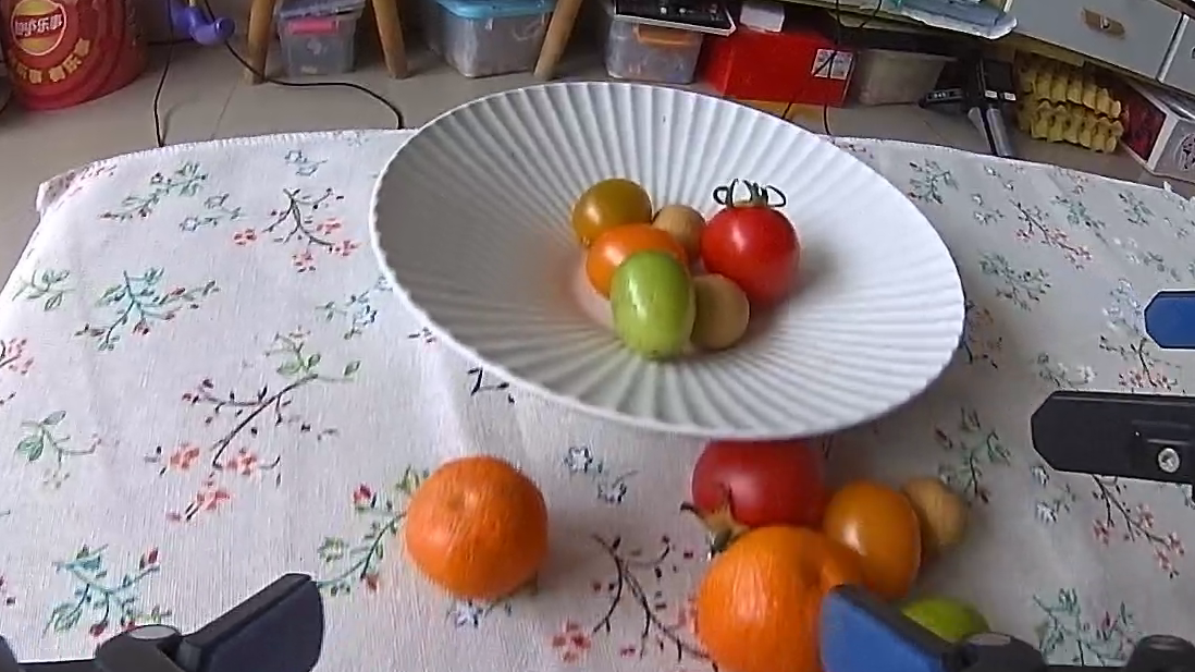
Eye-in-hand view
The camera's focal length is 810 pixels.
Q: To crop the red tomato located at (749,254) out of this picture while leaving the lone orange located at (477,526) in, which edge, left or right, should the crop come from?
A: right
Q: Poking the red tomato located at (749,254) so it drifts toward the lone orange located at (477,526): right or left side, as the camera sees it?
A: right
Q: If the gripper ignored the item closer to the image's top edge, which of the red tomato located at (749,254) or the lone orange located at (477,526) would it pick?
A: the lone orange
